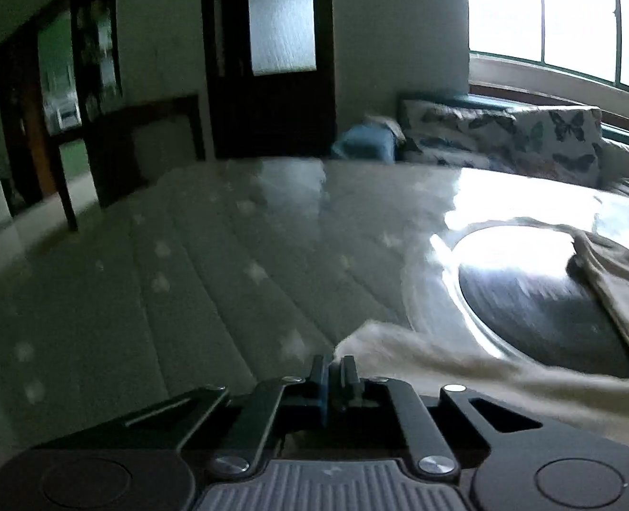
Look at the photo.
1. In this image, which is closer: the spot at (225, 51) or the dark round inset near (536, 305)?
Pretty sure it's the dark round inset near (536, 305).
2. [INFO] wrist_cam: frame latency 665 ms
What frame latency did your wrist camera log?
The logged frame latency was 665 ms.
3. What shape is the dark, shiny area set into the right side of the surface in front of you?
It is round, with a bright rim.
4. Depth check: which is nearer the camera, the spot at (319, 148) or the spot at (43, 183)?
Pretty sure it's the spot at (319, 148).
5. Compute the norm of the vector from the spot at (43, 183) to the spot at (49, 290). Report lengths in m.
Somewhere around 3.47 m.
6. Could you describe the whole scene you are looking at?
My gripper is over a table with a shiny, star-patterned cover, and a pale cloth lies just beyond its fingers. Behind the table are a sofa with butterfly-patterned cushions and a dark door with a pale glass panel. Bright light comes in through a window at the upper right, while the rest of the room is dim.
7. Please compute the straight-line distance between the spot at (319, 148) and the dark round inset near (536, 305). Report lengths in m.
That's roughly 2.05 m.
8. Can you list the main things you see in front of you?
Table, pale cloth, sofa, cushions, door, window, gripper
